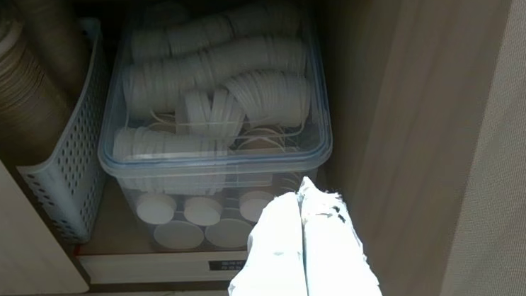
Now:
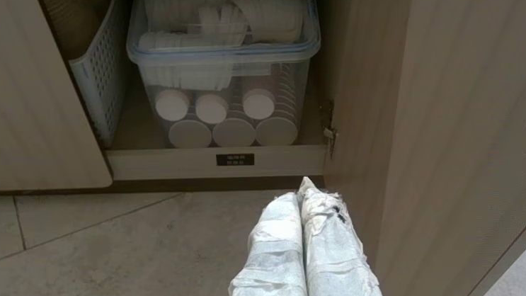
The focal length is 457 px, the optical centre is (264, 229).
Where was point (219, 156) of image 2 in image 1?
[211, 262]
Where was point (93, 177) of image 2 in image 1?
[66, 283]
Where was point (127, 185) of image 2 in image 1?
[107, 287]
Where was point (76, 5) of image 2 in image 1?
[38, 98]
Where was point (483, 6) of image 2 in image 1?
out of view
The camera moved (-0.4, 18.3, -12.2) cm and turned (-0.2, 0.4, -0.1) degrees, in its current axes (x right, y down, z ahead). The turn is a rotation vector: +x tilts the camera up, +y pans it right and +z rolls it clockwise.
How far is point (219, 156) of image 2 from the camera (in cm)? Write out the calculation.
In image 1: (211, 262)
Lens distortion: small
Corrected for the turn = (211, 262) rotated by (0.2, -0.4, 0.1) degrees = (208, 260)
Shift in y = 260 - 156 = 104 px
Pixels from centre = 260 - 229 = 31 px
Depth = (focal length · move down - pixels from centre · move ahead) / shift = (457 · 18.3 - 31 · (-12.2)) / 104 = (8363.1 - (-378.2)) / 104 = 8741.3 / 104 = 84.1 cm
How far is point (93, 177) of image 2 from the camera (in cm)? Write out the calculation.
In image 1: (66, 283)
Lens distortion: small
Corrected for the turn = (66, 283) rotated by (0.2, -0.4, 0.1) degrees = (62, 281)
Shift in y = 281 - 177 = 104 px
Pixels from centre = 281 - 229 = 52 px
Depth = (focal length · move down - pixels from centre · move ahead) / shift = (457 · 18.3 - 52 · (-12.2)) / 104 = (8363.1 - (-634.4)) / 104 = 8997.5 / 104 = 86.5 cm
